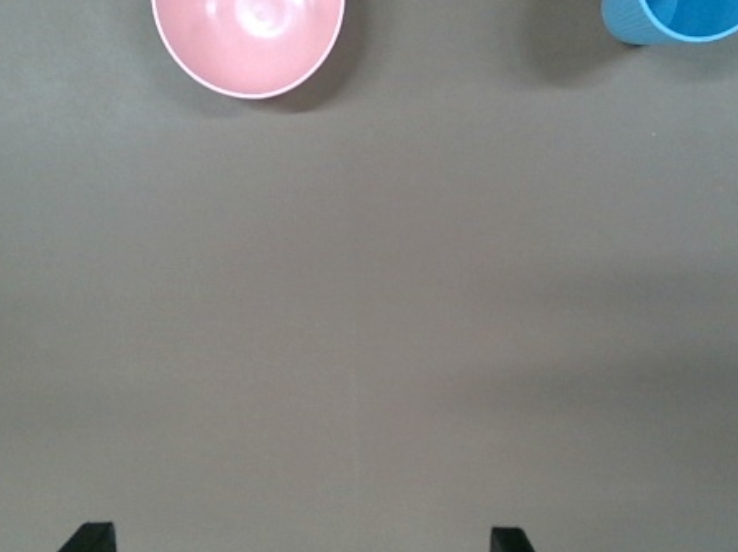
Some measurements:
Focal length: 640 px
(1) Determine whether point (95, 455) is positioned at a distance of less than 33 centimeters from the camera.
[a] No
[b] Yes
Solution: [a]
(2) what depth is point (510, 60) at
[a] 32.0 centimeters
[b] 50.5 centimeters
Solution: [b]
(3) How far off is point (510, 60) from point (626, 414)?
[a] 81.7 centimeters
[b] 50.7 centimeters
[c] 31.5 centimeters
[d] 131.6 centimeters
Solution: [c]
